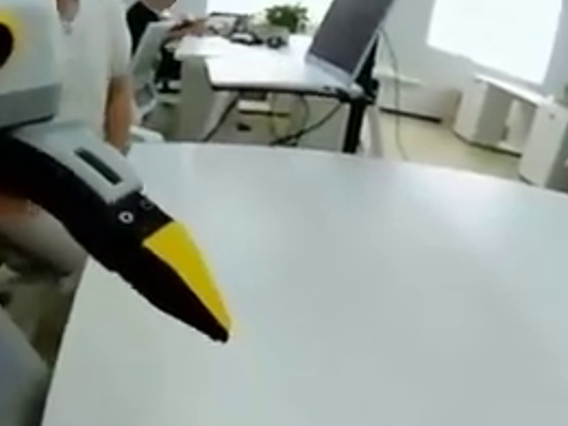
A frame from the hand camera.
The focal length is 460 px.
> which is deeper the spot at (x=473, y=11) or the spot at (x=281, y=394)
Options: the spot at (x=473, y=11) | the spot at (x=281, y=394)
the spot at (x=473, y=11)
> Give the 3D distance separating the spot at (x=238, y=277) and the spot at (x=133, y=153).
Options: 80.0 cm | 54.4 cm | 117.7 cm | 36.9 cm
36.9 cm
> Need depth of the spot at (x=133, y=153) from the camera.
Options: 14.8 cm | 32.0 cm | 69.0 cm
69.0 cm
> Between the spot at (x=238, y=277) and the spot at (x=207, y=357), which is at greater depth?
Options: the spot at (x=207, y=357) | the spot at (x=238, y=277)
the spot at (x=238, y=277)
> does the camera sit more than 30 cm from the spot at (x=468, y=277)
Options: No | Yes
Yes
